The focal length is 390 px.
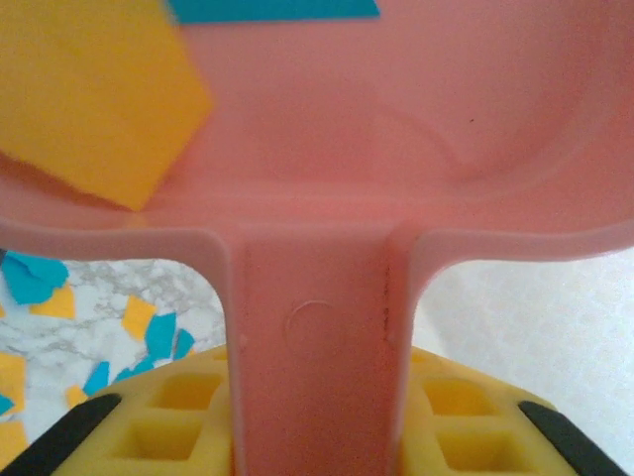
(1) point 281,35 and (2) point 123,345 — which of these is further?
(2) point 123,345

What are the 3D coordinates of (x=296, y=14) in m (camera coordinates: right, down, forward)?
(-0.004, -0.047, 0.082)

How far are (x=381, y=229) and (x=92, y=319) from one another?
50.3cm

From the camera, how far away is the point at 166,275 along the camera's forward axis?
2.091 ft

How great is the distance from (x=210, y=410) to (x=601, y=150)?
0.084 m

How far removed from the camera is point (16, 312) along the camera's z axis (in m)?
0.376

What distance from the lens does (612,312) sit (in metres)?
0.712

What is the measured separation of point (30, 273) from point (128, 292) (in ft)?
0.479

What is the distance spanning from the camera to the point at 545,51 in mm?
79

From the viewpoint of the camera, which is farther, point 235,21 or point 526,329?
point 526,329

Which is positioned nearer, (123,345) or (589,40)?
(589,40)

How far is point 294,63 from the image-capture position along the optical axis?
0.083 m

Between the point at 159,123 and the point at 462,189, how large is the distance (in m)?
0.066

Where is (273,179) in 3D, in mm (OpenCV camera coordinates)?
(-9, -12, 86)

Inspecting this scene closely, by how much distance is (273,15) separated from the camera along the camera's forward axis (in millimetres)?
82

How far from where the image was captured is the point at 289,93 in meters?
0.085

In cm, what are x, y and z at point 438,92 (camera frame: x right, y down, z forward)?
(2.7, -3.1, 8.3)

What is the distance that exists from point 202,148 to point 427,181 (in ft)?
0.166

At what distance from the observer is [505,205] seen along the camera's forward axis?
0.242ft

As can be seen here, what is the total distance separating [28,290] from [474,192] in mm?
455

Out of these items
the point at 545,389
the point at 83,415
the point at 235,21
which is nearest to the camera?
the point at 83,415

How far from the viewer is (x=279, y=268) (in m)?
0.055

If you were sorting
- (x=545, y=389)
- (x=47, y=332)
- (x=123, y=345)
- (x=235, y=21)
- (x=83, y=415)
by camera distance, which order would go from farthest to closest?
(x=545, y=389) → (x=123, y=345) → (x=47, y=332) → (x=235, y=21) → (x=83, y=415)
